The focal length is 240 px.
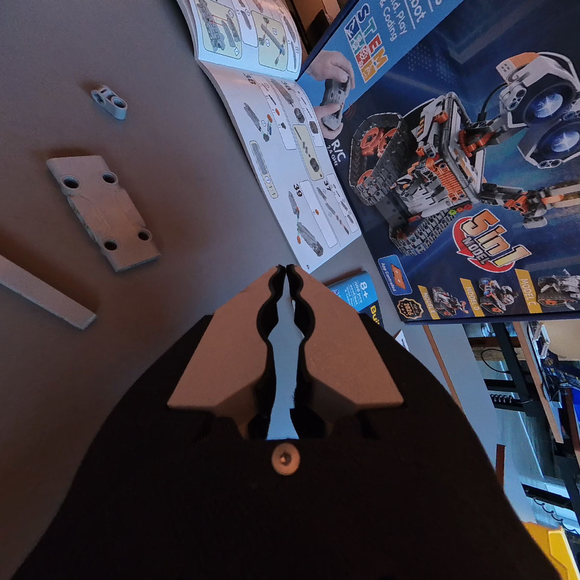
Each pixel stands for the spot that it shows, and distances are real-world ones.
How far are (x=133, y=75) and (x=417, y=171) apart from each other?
23.2 centimetres

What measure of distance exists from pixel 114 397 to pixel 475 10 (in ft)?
1.05

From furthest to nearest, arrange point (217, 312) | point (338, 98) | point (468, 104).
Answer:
point (338, 98) > point (468, 104) > point (217, 312)

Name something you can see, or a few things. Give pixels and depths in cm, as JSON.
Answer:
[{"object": "grey table", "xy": [188, 157], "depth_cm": 16.4}]

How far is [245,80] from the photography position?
0.20 m

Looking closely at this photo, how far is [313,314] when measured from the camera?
0.10 m

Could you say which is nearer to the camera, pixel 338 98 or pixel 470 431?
pixel 470 431

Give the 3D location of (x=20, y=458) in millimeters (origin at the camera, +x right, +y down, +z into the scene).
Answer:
(-102, 64, 92)

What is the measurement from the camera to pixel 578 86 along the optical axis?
15.3cm

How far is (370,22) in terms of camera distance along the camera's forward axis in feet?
0.67

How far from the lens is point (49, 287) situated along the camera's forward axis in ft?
0.34

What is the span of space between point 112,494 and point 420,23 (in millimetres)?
308

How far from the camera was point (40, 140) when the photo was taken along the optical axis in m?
0.12

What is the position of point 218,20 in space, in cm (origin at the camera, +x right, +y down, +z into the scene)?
(-5.4, -20.3, 18.4)

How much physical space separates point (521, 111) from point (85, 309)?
29.5 centimetres

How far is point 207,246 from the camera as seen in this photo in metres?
0.16

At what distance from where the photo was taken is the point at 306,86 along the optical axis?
0.855ft

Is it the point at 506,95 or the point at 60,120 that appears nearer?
the point at 60,120
